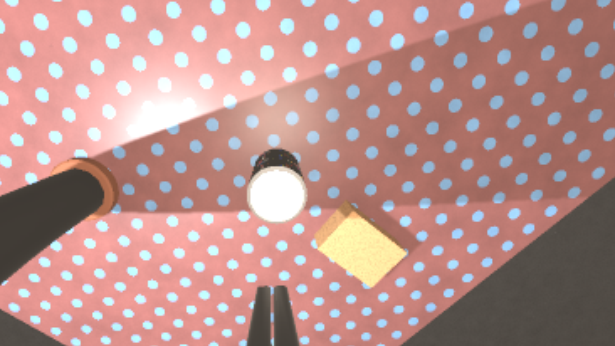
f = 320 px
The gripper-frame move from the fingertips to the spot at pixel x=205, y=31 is 8 centimetres to the left, 16 centimetres up and 33 centimetres forward.
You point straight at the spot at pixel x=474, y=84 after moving 27 centimetres to the right and 10 centimetres up.
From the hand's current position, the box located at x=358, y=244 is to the right.
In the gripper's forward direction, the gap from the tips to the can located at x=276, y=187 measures 20 centimetres.
